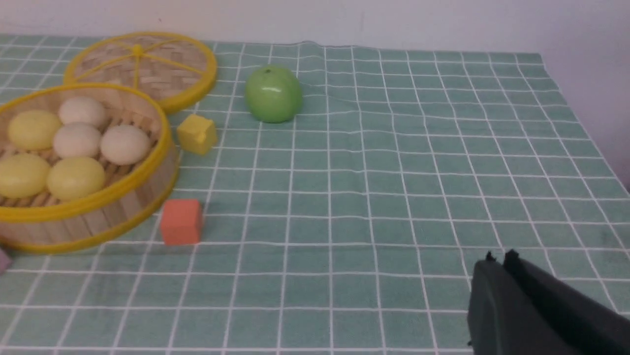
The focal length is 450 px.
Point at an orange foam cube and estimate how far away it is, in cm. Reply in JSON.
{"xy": [182, 221], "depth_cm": 46.3}
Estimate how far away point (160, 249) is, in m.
0.48
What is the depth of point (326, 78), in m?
0.71
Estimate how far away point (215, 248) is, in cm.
48.0
